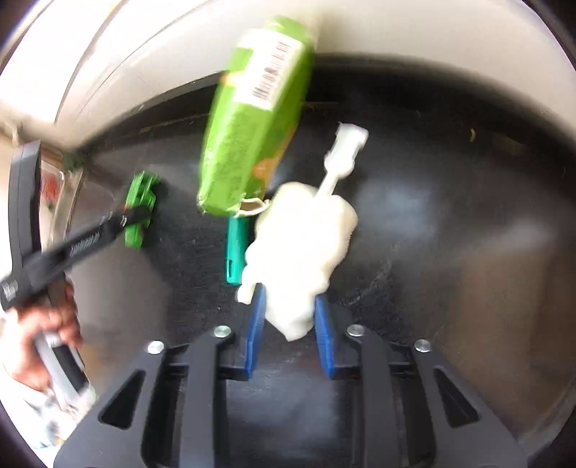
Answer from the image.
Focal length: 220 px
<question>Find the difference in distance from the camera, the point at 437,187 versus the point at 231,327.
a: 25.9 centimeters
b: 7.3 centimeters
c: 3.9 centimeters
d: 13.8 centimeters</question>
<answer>c</answer>
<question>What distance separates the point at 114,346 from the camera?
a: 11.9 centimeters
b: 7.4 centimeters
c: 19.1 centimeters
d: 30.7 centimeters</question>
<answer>c</answer>
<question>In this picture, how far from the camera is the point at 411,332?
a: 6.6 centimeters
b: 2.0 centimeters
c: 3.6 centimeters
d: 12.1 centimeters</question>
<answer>d</answer>
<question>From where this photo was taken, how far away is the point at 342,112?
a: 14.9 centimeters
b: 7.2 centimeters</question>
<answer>a</answer>
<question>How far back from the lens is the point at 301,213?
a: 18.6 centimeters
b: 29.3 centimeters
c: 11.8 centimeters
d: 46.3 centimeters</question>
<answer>c</answer>
